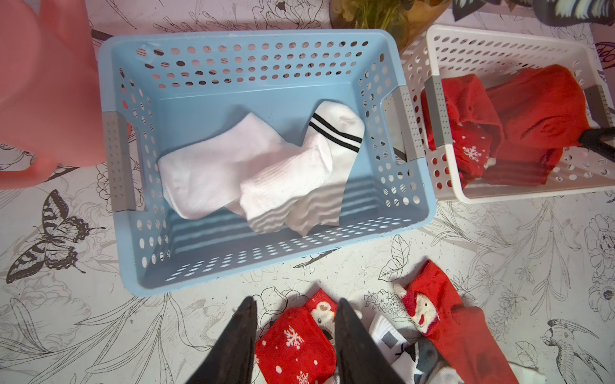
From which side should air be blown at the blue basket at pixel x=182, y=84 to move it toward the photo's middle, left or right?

left

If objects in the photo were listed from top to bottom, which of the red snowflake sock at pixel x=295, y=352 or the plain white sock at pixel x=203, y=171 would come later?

the red snowflake sock

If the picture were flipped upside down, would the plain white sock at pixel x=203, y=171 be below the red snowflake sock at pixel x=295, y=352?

yes

